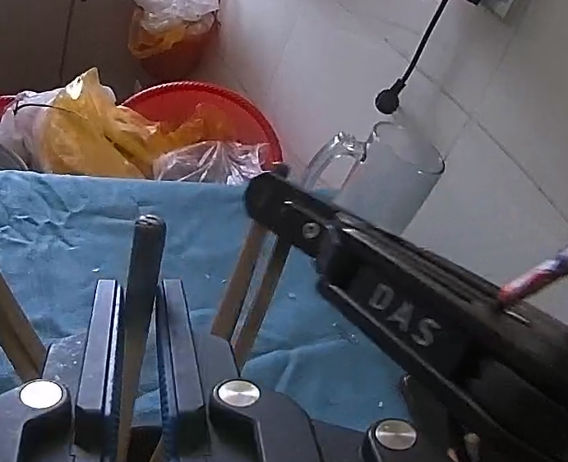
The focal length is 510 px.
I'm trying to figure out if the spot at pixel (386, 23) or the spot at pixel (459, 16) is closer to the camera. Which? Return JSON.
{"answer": "spot at pixel (459, 16)"}
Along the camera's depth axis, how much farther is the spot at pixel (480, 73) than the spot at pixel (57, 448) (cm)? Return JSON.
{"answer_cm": 52.3}
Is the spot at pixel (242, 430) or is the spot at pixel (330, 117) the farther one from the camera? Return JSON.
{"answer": "spot at pixel (330, 117)"}
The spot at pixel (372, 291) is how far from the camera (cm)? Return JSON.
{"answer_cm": 11.4}
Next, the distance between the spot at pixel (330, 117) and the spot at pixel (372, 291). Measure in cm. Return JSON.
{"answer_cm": 77.0}
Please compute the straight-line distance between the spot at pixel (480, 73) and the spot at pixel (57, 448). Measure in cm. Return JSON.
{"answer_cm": 63.9}
